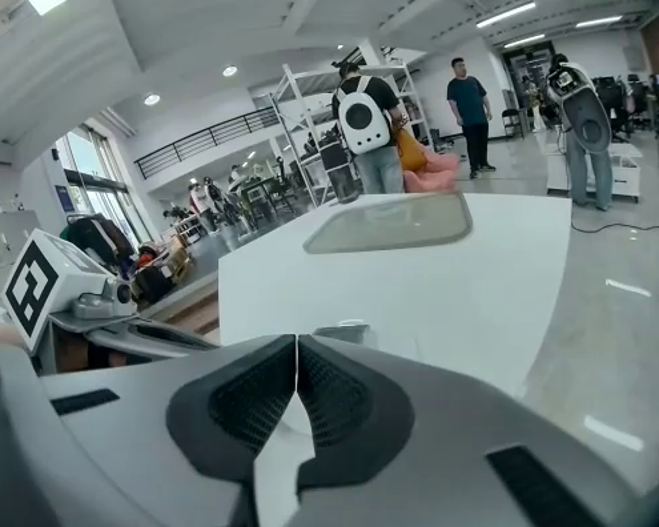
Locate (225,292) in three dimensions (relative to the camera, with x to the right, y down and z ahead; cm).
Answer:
(-25.2, 7.6, 45.5)

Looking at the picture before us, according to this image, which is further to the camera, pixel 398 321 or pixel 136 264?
pixel 136 264

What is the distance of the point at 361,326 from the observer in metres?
0.218

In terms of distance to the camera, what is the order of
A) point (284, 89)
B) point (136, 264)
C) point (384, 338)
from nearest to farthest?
point (384, 338) < point (284, 89) < point (136, 264)

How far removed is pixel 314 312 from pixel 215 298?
2072 millimetres

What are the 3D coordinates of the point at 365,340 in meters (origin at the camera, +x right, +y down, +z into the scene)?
(0.037, 0.077, 0.201)

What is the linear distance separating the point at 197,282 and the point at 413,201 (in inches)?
98.28

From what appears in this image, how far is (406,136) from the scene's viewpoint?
1.844 meters

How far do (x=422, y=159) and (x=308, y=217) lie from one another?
1.741m

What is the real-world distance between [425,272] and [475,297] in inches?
3.16

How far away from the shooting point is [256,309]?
352 millimetres

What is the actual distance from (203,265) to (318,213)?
2.700 metres

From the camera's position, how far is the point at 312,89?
6.571 ft

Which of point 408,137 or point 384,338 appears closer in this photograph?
point 384,338

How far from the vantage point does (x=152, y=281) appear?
6.200 ft

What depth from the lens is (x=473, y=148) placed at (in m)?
2.464

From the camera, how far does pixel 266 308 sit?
34.4 centimetres

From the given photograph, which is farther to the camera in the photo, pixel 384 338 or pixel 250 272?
pixel 250 272

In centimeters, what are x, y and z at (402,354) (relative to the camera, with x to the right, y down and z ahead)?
(7.3, 9.1, 19.3)

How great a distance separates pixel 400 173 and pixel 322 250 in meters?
1.409

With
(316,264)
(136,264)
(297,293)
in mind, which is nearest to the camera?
(297,293)

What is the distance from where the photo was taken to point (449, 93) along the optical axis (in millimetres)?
2172

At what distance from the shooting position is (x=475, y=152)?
2.481m
